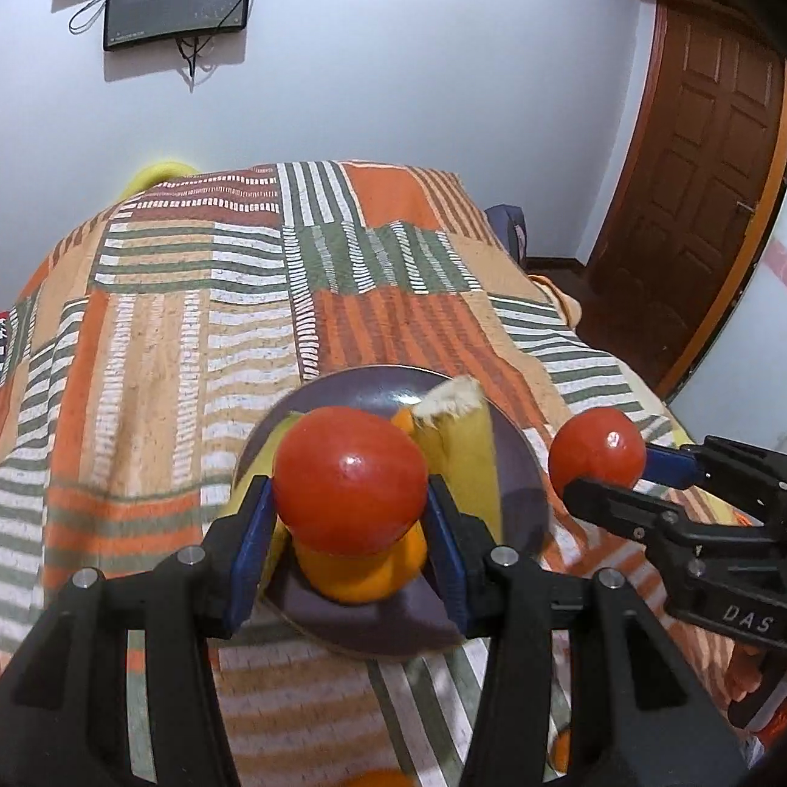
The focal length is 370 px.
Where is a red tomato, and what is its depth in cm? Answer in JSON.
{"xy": [350, 478], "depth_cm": 9.7}
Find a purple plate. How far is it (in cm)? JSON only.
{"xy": [408, 623], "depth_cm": 16.9}
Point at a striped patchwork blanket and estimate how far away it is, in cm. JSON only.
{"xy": [76, 428], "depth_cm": 19.5}
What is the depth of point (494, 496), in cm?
16.0
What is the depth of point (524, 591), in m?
0.063
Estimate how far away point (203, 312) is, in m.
0.308
